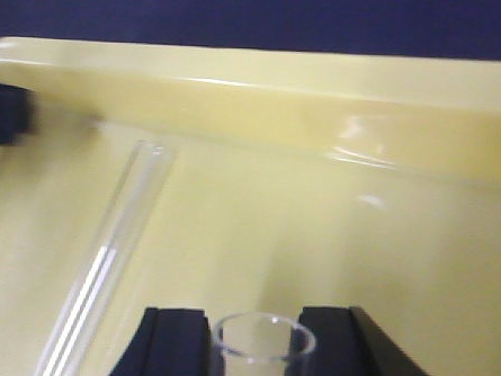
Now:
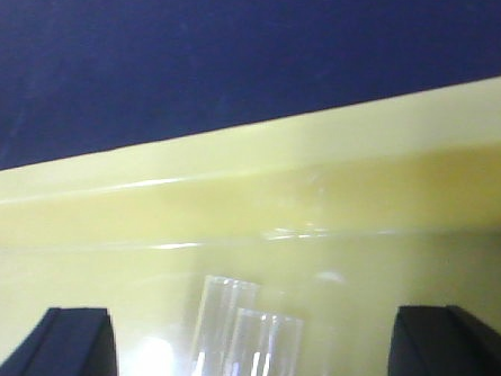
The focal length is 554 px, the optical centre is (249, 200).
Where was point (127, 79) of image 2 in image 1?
[227, 4]
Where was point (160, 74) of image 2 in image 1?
[263, 5]
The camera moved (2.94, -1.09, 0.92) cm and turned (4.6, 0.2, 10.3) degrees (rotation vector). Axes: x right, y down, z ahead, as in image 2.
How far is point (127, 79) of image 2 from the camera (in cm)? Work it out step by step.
Same point in image 1: (227, 4)
Lens distortion: small
Without the rotation = (227, 4) rotated by (-4.6, -0.2, -10.3) degrees = (196, 60)
Disparity in x = 196 - 127 = 69 px
Pixels from centre = 196 - 249 = -53 px
Depth = (focal length * move right - pixels from centre * move ahead) / disparity = (554 * 2.94 - (-53) * 0.92) / 69 = (1628.76 - (-48.76)) / 69 = 1677.52 / 69 = 24.3 cm
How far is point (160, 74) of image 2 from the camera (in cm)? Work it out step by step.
Same point in image 1: (263, 5)
Lens distortion: small
Without the rotation = (263, 5) rotated by (-4.6, -0.2, -10.3) degrees = (230, 54)
Disparity in x = 230 - 160 = 70 px
Pixels from centre = 230 - 249 = -19 px
Depth = (focal length * move right - pixels from centre * move ahead) / disparity = (554 * 2.94 - (-19) * 0.92) / 70 = (1628.76 - (-17.48)) / 70 = 1646.24 / 70 = 23.5 cm
